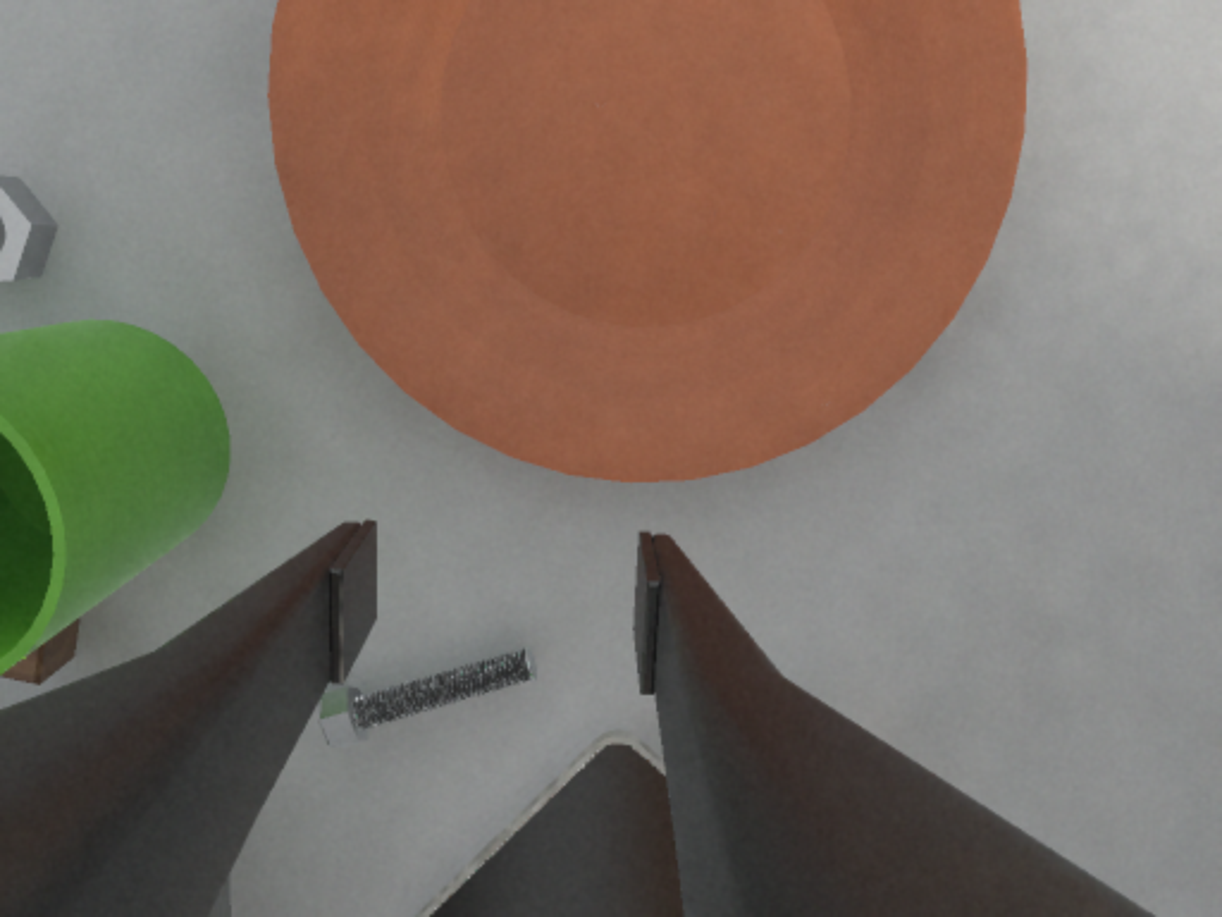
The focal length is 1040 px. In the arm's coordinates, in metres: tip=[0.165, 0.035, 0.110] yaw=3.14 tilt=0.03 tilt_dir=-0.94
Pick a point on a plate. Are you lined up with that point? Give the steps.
Plate: pixel (647, 208)
Spot straight below the gripper: (555, 398)
Error right in the image ≈ 0.027 m
Error up in the image ≈ 0.061 m
Image right, in the arm's axes = (cos(yaw), sin(yaw)) = (cos(3.14), sin(3.14)) = (-1.000, 0.002)
Image up, in the arm's axes = (-sin(yaw), cos(yaw)) = (-0.002, -1.000)
Move = error right · image right + error up · image up = 0.027 · (-1.000, 0.002) + 0.061 · (-0.002, -1.000) = (-0.027, -0.061) m
New position = tip + move = (0.165, 0.035) + (-0.027, -0.061) = (0.138, -0.026) m
Distance to move = √((-0.027)² + (-0.061)²) = 0.067 m
Lined up (within 0.02 m)? 0.067 ≥ 0.02, so no
